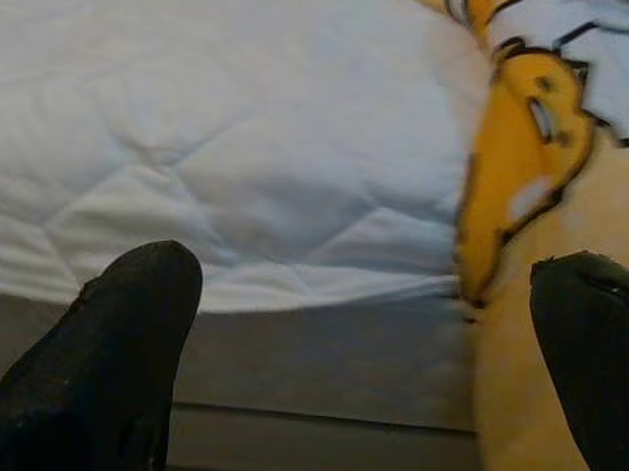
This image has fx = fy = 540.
### How much distance separates the camera from point x=264, y=104 in centimeters? Roughly is fine.
41 cm.

### How far does point x=104, y=206 lie from the point of view of this shot in centimeters? Roughly is fine.
39 cm.

### For point x=623, y=394 and point x=478, y=306, which is farther from the camera?
Point x=478, y=306.

### Is point x=87, y=338 or is point x=220, y=161 the farther one from the camera?
Point x=220, y=161.

### I want to know how far point x=15, y=220 is from the camera. Report lengths in centimeters. Roughly is fine.
40 cm.

### Let me check the distance from point x=478, y=306 to point x=104, y=206. Report lengths in centimeters. Roughly is fine.
28 cm.

